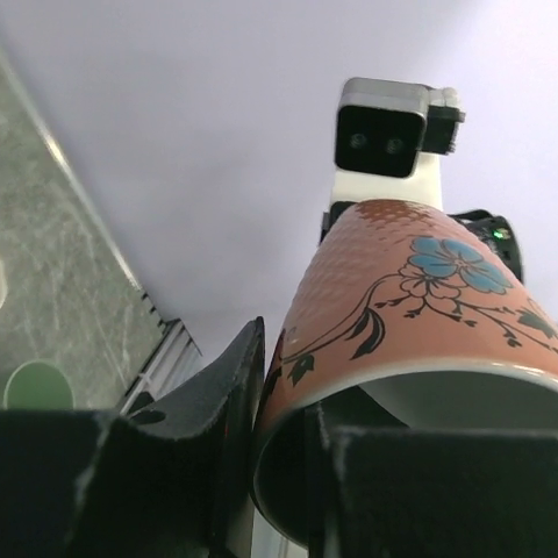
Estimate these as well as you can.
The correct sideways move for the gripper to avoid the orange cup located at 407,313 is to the left.
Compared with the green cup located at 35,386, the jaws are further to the right in the image.
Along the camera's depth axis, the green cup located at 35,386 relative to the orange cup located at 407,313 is farther.
